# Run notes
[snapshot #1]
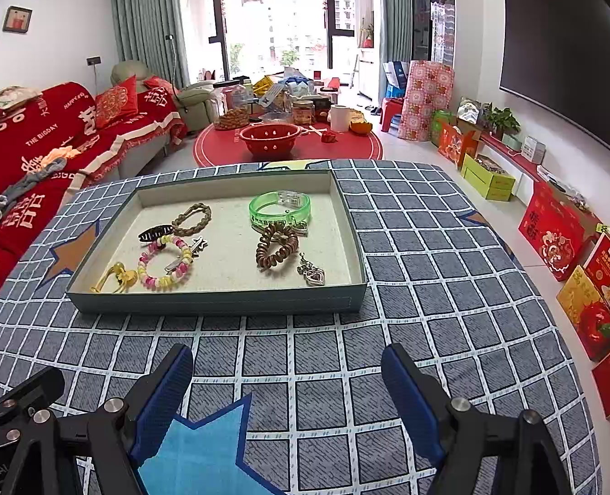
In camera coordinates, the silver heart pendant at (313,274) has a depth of 259 millimetres.
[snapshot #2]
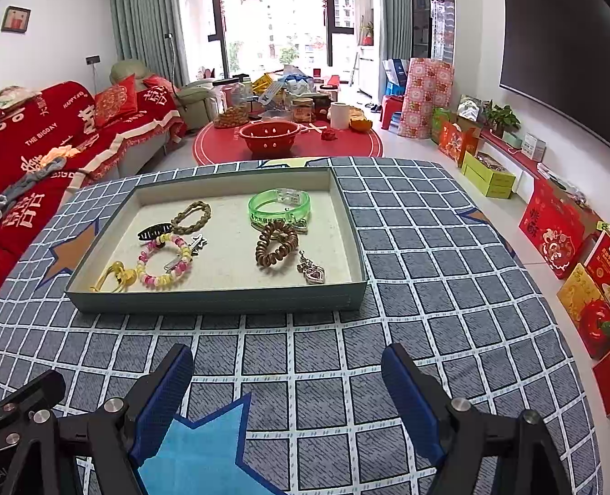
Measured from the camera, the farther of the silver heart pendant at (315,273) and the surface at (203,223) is the surface at (203,223).
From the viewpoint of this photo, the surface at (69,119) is 1287 millimetres away.
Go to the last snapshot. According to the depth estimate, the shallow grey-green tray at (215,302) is 216 millimetres from the camera.
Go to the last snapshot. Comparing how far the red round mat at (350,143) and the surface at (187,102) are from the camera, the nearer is the red round mat at (350,143).
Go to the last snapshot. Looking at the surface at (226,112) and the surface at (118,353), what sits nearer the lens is the surface at (118,353).
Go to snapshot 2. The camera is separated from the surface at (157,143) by 1769 millimetres.
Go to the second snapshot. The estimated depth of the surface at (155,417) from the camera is 59 millimetres.
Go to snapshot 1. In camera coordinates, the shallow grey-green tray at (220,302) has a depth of 216 millimetres.
